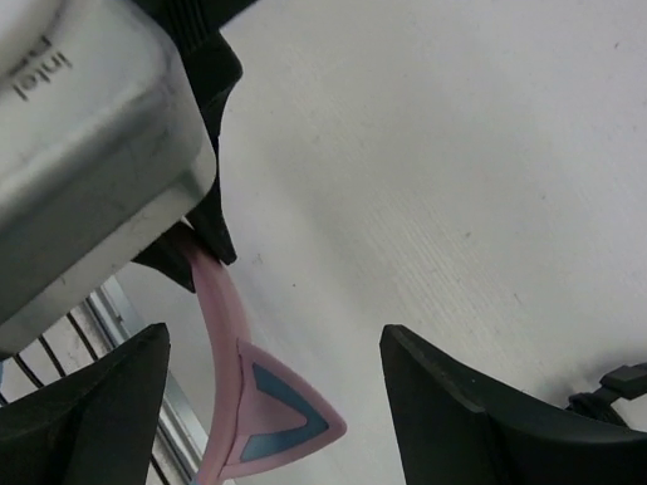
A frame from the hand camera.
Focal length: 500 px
Looking at this frame, how far are the fingertips from the pink headband @ (273, 421)? Use cm. Just the number.
=> 5.5
